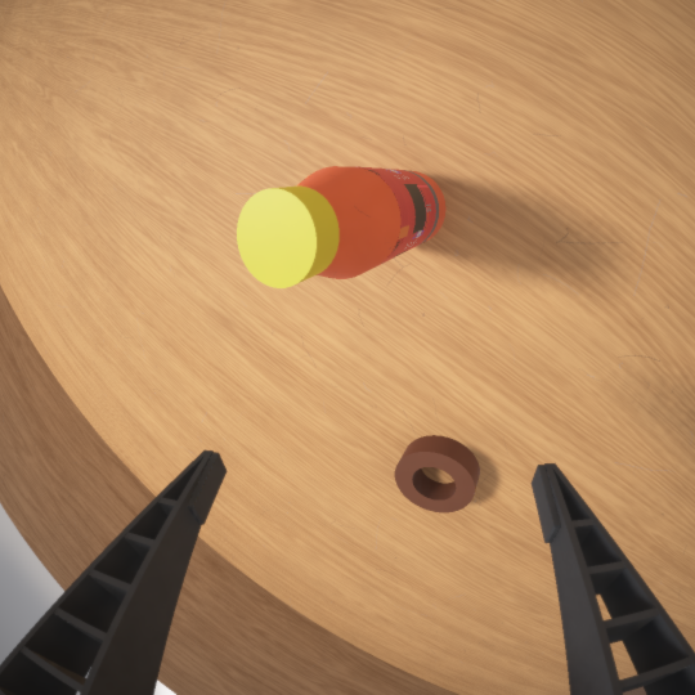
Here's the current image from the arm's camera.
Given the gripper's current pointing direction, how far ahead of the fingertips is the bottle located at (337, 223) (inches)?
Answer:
Estimated 2.0 inches.
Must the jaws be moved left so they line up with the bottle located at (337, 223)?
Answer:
Yes
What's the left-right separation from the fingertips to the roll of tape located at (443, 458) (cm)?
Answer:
My estimate is 3.0 centimeters right.
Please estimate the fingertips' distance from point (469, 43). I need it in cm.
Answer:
About 20.8 centimeters from point (469, 43).
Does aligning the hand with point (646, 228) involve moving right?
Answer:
Yes
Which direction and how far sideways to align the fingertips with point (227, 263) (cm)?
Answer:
From here, 13.3 centimeters left.
